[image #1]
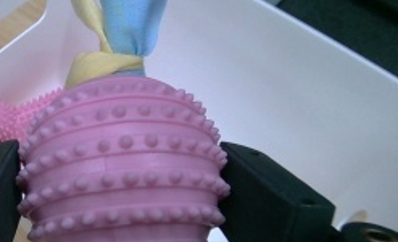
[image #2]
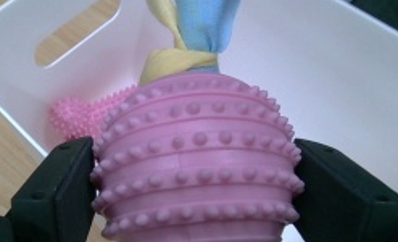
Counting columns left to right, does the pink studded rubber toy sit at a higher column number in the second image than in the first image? yes
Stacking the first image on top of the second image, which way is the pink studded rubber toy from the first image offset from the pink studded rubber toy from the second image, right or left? left
